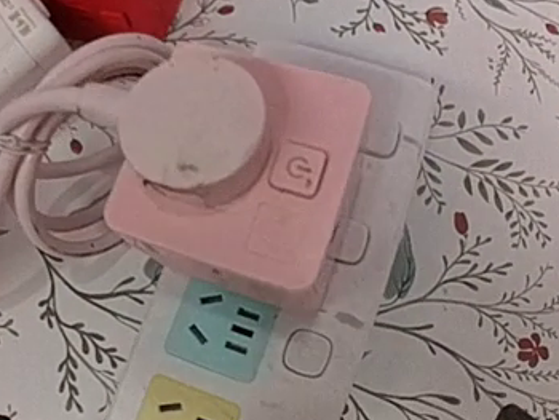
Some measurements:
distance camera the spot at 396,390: 0.207 m
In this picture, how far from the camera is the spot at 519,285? 0.214 m
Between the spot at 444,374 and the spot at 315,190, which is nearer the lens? the spot at 315,190
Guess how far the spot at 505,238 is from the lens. 0.219 m
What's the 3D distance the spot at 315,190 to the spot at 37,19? 0.141 m
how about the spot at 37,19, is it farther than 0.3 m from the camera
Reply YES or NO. NO
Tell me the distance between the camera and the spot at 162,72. 0.130 m
